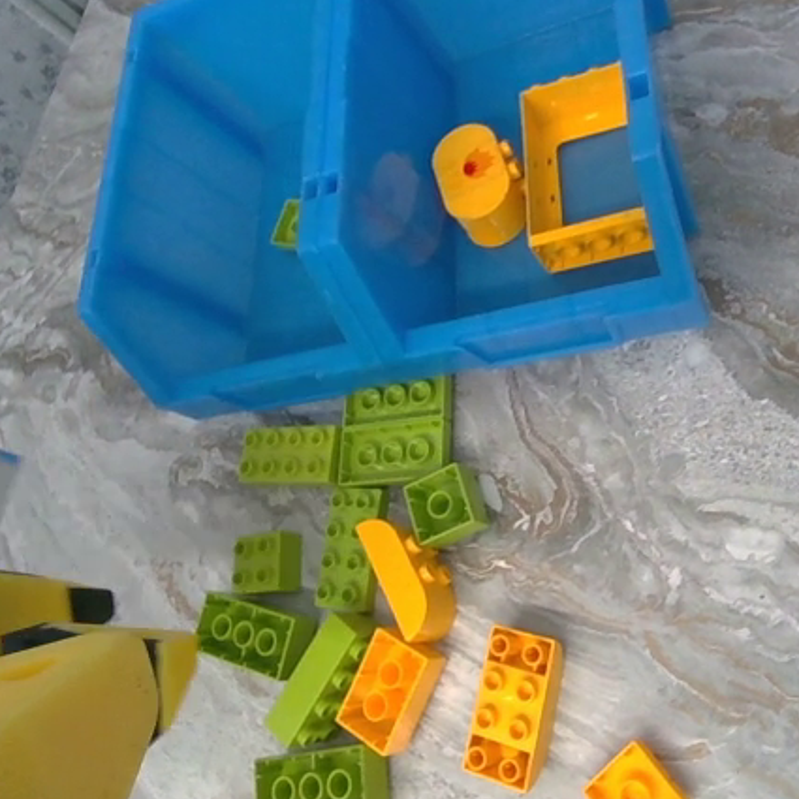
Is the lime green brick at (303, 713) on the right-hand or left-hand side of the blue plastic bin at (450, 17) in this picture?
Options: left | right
left
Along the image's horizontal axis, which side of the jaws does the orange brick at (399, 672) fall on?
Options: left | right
left
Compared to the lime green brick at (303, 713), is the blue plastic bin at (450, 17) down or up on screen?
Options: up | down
up
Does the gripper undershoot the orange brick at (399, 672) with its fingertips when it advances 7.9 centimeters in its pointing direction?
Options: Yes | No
Yes
